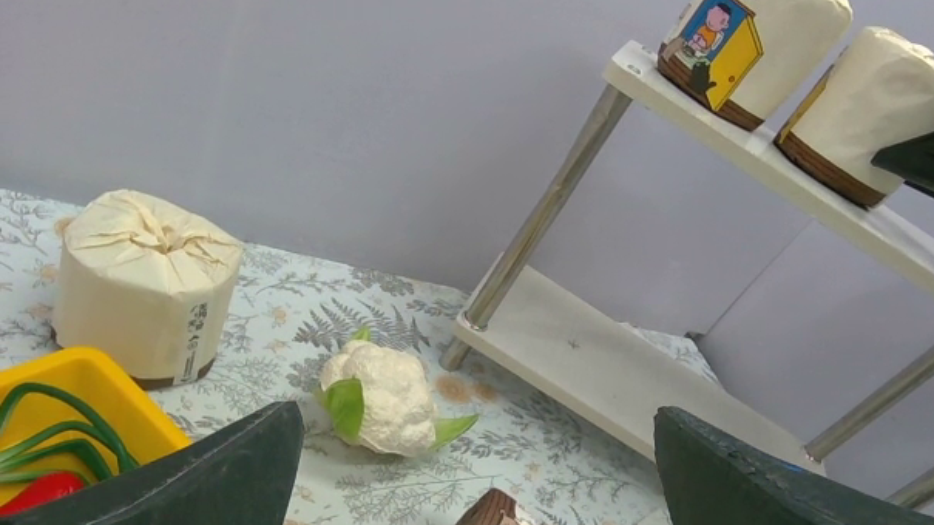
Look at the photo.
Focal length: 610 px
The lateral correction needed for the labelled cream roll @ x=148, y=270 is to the left.
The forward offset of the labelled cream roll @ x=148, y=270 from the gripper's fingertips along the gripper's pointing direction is 8.7 inches.
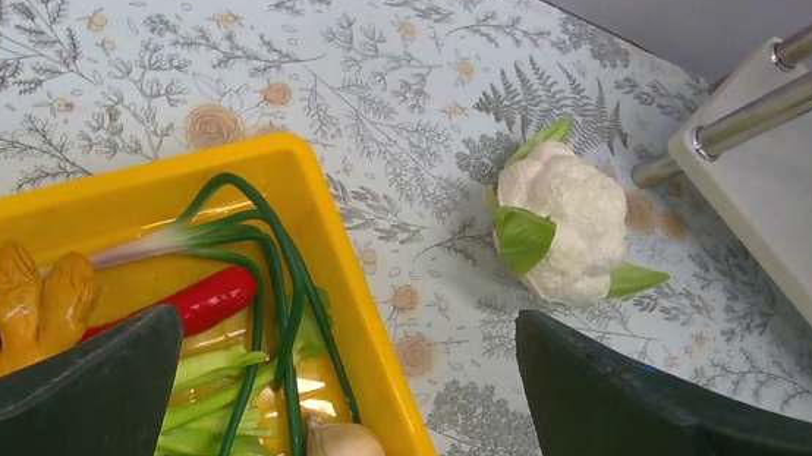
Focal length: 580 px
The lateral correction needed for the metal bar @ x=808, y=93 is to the right.
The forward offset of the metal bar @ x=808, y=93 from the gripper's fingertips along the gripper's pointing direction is 9.4 inches.
